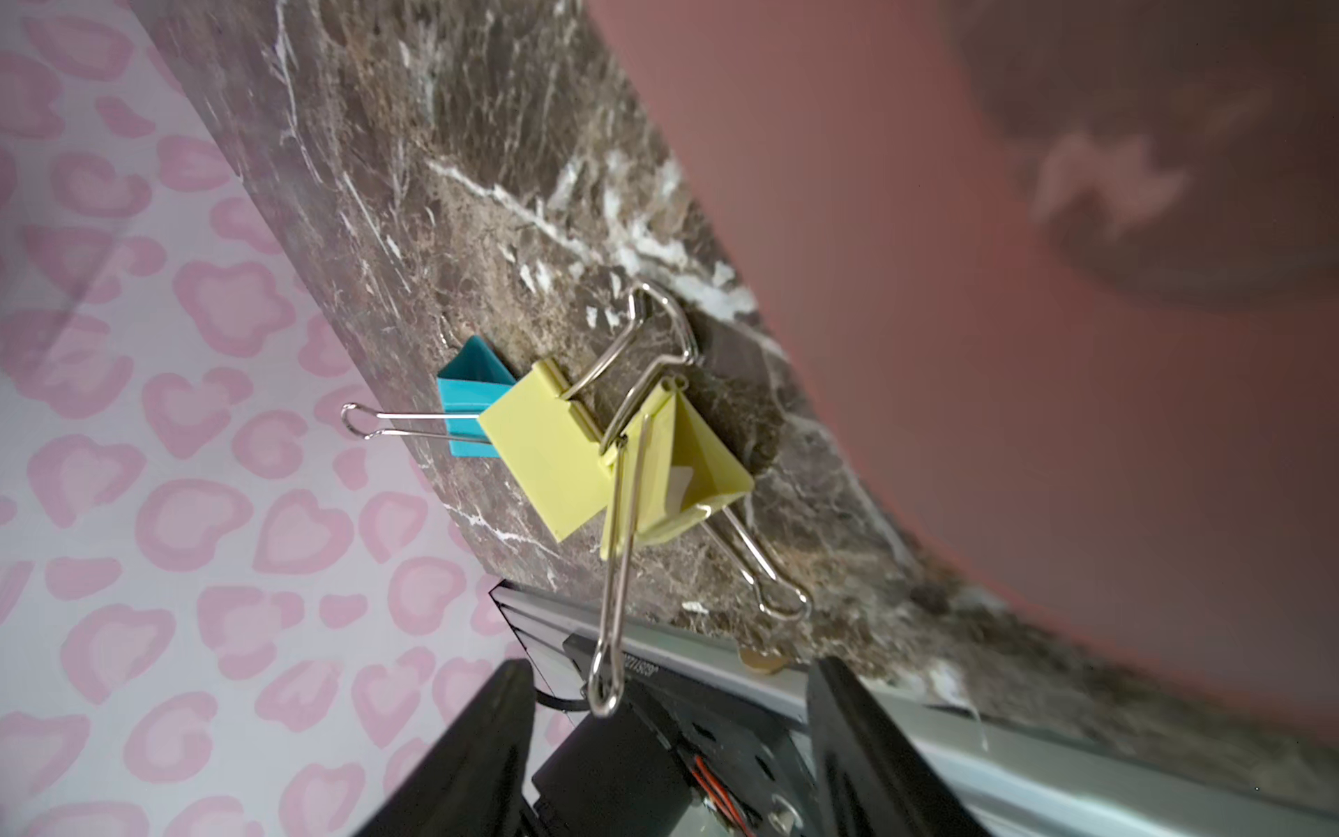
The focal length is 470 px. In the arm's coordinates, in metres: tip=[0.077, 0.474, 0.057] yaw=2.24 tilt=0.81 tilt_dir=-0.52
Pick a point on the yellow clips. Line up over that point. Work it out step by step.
Yellow clips: at (674, 469)
Where the gripper would land: (791, 545)
Gap right in the image ~ -0.025 m
Gap up in the image ~ 0.022 m
Image right, in the arm's axes = (cos(yaw), sin(yaw)) = (cos(2.24), sin(2.24)) = (-0.620, 0.784)
Image up, in the arm's axes = (-sin(yaw), cos(yaw)) = (-0.784, -0.620)
Move = gap right * image right + gap up * image up = -0.025 * (-0.620, 0.784) + 0.022 * (-0.784, -0.620) = (-0.002, -0.033) m
Goal = tip + move = (0.077, 0.474) + (-0.002, -0.033) = (0.075, 0.441) m
Distance to move = sqrt((-0.002)**2 + (-0.033)**2) = 0.033 m
Lined up already (within 0.02 m)? 0.033 >= 0.02, so no
